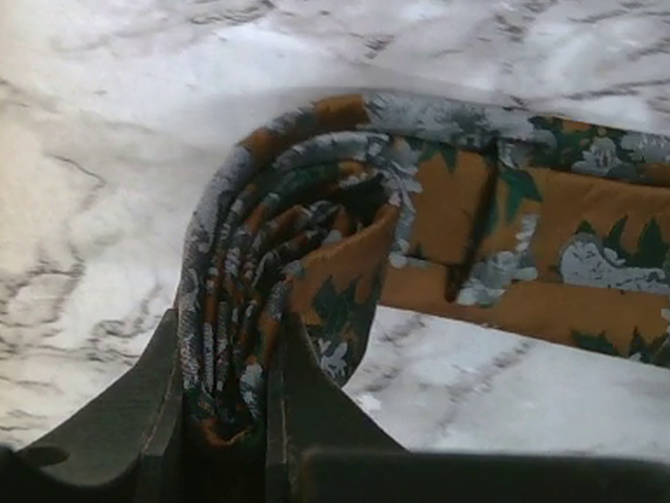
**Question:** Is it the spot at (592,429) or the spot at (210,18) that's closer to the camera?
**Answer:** Of the spot at (592,429) and the spot at (210,18), the shallower in depth is the spot at (210,18).

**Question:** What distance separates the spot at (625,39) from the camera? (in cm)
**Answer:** From where the picture was taken, the spot at (625,39) is about 18.0 cm away.

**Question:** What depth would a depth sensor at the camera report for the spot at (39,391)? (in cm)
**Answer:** Seen from the camera, the spot at (39,391) lies at a depth of 21.2 cm.

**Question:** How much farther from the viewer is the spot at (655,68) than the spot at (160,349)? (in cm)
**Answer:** With the spot at (160,349) set to zero depth, the spot at (655,68) sits at 6.8 cm.

